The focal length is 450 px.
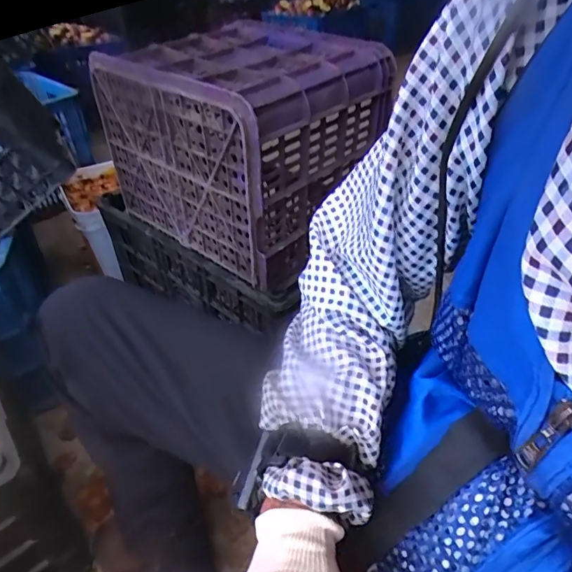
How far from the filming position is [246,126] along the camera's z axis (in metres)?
0.525

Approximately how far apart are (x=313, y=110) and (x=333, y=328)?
360 mm

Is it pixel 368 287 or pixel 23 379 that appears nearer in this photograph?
pixel 368 287

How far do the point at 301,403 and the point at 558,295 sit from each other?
20.4 centimetres

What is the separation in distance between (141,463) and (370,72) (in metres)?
0.597

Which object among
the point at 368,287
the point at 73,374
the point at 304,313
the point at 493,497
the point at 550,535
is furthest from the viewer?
the point at 73,374

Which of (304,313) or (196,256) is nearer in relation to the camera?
(304,313)

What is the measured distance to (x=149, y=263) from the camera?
881 millimetres

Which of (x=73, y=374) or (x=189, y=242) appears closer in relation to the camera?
(x=73, y=374)

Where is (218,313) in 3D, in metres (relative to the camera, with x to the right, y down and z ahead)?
(-0.117, 0.048, 0.781)

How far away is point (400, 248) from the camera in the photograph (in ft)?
1.027

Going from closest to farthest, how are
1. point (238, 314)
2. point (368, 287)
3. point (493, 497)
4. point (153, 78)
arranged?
1. point (493, 497)
2. point (368, 287)
3. point (153, 78)
4. point (238, 314)

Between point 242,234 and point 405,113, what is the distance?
0.396m

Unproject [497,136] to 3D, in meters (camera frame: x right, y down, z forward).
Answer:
(0.102, -0.072, 0.218)

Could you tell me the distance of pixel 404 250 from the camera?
310mm

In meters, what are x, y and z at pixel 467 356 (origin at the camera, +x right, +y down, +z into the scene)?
(0.114, 0.044, 0.282)

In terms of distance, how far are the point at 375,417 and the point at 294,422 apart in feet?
0.191

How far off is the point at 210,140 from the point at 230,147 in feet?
0.101

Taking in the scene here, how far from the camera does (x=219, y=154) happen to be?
1.894 feet

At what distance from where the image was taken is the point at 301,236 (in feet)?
2.284

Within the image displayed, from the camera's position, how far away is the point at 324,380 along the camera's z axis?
0.318 meters

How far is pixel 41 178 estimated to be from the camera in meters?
0.706

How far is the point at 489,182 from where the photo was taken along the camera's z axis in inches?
9.17
